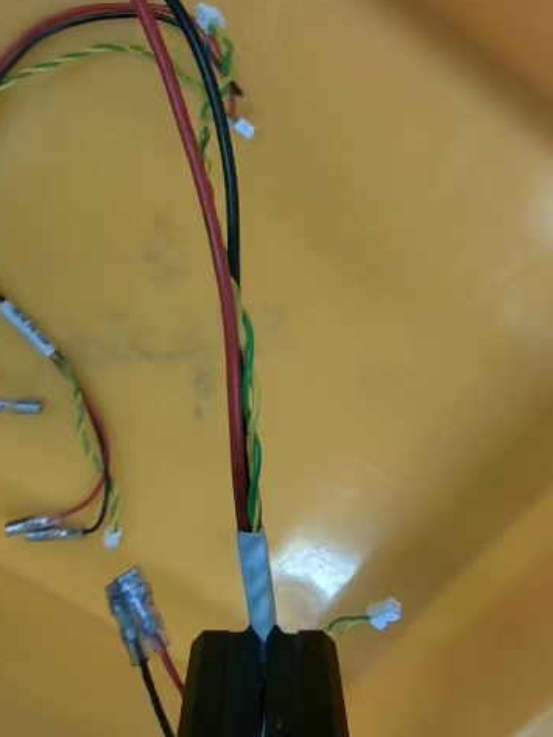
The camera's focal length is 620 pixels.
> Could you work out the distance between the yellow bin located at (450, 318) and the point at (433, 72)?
roughly 7.7 cm
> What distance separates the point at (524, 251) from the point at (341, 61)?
roughly 8.3 cm
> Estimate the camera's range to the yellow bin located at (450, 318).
roughly 20.7 cm
